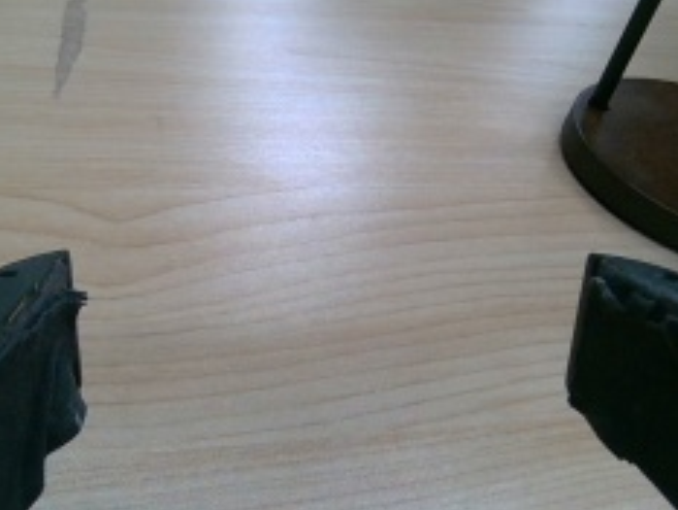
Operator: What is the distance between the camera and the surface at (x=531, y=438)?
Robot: 5.8 inches
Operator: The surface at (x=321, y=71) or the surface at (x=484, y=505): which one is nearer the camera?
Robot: the surface at (x=484, y=505)
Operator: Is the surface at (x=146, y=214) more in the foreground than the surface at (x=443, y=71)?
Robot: yes
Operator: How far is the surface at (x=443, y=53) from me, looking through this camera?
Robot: 11.5 inches
